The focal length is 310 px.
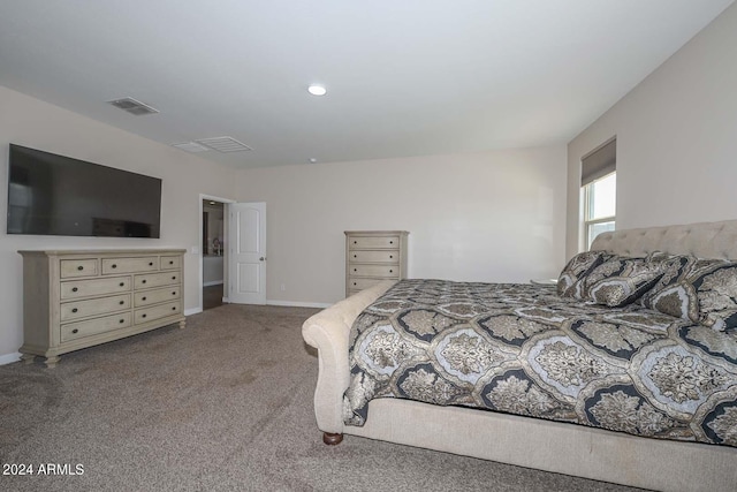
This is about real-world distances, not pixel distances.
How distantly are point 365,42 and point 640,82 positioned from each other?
2.52 meters

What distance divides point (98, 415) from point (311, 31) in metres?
2.90

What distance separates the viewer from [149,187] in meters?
4.08

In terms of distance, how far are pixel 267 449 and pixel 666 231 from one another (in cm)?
316

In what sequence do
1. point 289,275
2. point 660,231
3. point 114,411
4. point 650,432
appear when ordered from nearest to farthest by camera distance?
point 650,432, point 114,411, point 660,231, point 289,275

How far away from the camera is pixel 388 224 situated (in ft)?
17.2

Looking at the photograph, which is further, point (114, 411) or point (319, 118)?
point (319, 118)

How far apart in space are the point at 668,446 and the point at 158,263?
4.67 m

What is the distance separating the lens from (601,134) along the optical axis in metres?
3.49

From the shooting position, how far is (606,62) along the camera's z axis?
244cm

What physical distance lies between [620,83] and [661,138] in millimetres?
646

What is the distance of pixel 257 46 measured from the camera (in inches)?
87.9

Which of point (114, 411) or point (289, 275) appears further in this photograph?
point (289, 275)

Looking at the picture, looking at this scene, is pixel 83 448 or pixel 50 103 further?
pixel 50 103

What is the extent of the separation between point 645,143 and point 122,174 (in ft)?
18.2

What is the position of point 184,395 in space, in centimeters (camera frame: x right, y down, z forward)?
(-136, 110, 227)

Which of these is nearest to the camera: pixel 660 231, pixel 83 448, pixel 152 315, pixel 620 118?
pixel 83 448

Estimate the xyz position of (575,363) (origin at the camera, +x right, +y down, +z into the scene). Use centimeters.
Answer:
(90, 51, 134)

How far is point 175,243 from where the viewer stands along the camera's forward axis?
4645 mm

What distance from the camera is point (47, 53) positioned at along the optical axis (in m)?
2.31

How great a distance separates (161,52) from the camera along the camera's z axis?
2.29 metres

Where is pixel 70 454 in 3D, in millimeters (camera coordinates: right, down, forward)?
(-1573, 1102, 1623)

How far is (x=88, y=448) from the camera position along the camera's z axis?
5.47ft
